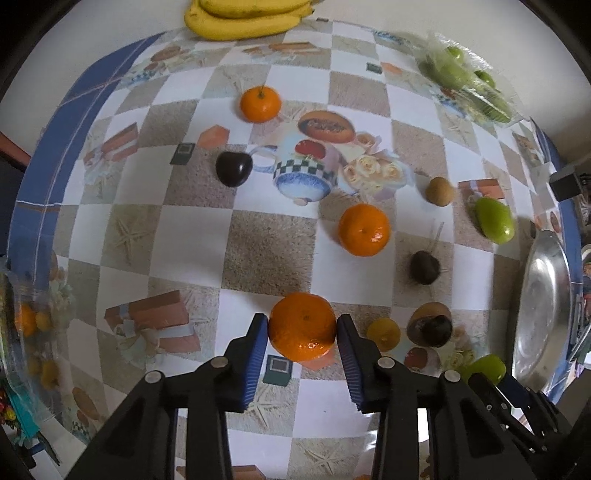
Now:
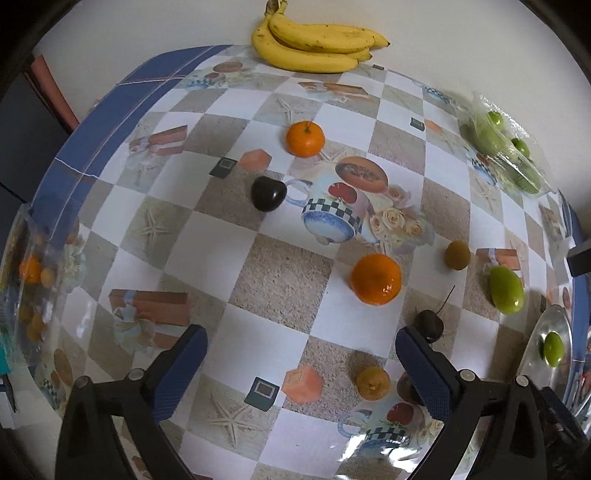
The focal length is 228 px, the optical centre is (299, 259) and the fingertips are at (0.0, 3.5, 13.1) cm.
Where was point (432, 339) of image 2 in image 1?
[431, 280]
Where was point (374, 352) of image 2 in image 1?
[377, 303]
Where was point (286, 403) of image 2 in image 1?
[304, 372]
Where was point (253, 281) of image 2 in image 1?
[240, 260]
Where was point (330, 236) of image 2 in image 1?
[307, 196]
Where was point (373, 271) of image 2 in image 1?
[359, 222]
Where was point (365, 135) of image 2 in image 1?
[322, 88]
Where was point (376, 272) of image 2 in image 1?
[362, 222]
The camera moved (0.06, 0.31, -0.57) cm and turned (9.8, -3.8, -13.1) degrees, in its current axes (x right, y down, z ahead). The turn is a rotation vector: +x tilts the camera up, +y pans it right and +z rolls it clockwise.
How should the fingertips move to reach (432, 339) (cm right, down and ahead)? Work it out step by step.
Match in image 1: (431, 280)
Lens distortion: too large to triangulate
Depth by eye ≈ 14.7 cm
Right of the camera ≈ 10.3 cm
Down from the camera ≈ 6.2 cm
Offset = (right, down, depth) − fingertips = (10.3, 6.2, 14.7) − (0.0, 3.5, 13.1) = (10.3, 2.7, 1.6) cm
Between the fingers? no
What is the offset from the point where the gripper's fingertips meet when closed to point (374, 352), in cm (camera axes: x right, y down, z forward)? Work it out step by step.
Match in image 1: (377, 303)
Lens distortion: too large to triangulate
Depth by eye ≈ 16.1 cm
Right of the camera ≈ 5.9 cm
Down from the camera ≈ 7.3 cm
Offset = (right, down, depth) − fingertips = (5.9, 7.3, 16.1) − (0.0, 3.5, 13.1) = (5.9, 3.8, 3.0) cm
Between the fingers? no
